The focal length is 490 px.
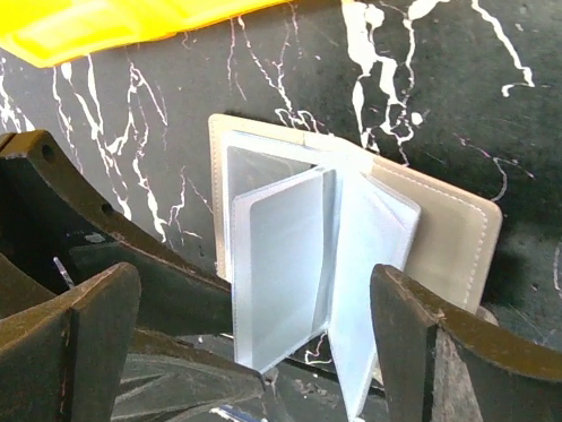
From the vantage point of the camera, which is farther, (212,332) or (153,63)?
(153,63)

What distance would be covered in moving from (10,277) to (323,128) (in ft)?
0.46

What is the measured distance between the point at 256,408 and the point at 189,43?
243 mm

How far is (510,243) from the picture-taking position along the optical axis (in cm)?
19.3

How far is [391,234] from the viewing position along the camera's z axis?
18.6 centimetres

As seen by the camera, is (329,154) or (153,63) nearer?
(329,154)

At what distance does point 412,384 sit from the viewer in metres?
0.10

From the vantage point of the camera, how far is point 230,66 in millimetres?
245

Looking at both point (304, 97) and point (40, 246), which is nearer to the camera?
point (40, 246)

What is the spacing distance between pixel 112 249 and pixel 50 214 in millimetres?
26

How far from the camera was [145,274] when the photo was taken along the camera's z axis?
199 millimetres

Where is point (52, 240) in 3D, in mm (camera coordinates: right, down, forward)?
(-90, 12, 192)

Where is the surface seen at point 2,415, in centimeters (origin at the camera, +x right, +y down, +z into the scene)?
(-4.3, 3.1, 7.4)

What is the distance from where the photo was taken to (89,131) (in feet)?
1.11

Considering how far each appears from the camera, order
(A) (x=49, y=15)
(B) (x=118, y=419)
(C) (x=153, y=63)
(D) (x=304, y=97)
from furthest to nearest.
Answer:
(C) (x=153, y=63) > (A) (x=49, y=15) > (D) (x=304, y=97) > (B) (x=118, y=419)

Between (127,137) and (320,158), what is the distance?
15.2 centimetres

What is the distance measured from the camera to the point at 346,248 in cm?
22.4

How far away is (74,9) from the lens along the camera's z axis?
23.1 centimetres

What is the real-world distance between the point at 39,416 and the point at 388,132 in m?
0.17

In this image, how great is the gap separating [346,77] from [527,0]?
73 millimetres

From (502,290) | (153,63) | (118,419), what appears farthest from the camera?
(153,63)

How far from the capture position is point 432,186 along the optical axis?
0.601 feet

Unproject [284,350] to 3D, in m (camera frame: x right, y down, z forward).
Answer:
(0.002, 0.067, 0.234)
